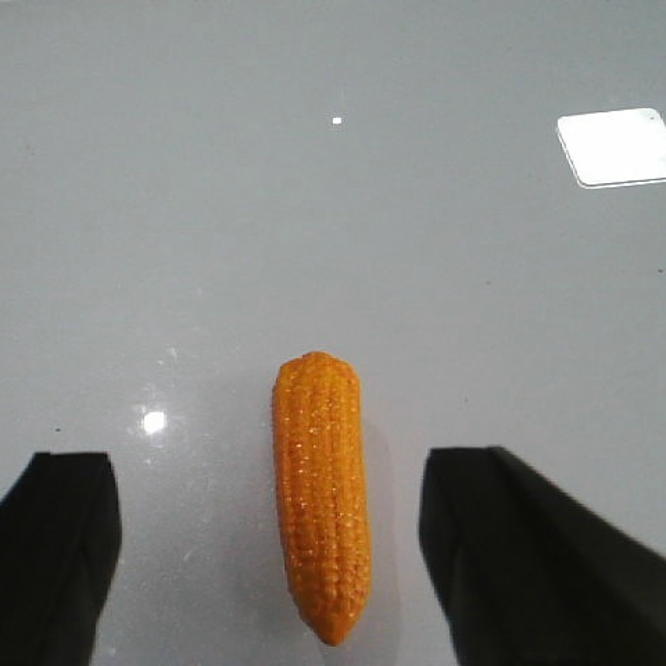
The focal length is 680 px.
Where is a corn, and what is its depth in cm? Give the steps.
Pixel: (318, 437)
Opposite edges: (278, 502), (365, 495)
Size in pixels = √((365 - 278)² + (502 - 495)²) = 87 px
Actual size ≈ 4.0 cm
Depth = focal length × actual size / size in pixels = 680 × 4.0 / 87 = 31.3 cm
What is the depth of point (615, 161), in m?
0.474
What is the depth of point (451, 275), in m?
0.431
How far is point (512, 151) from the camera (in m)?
0.493
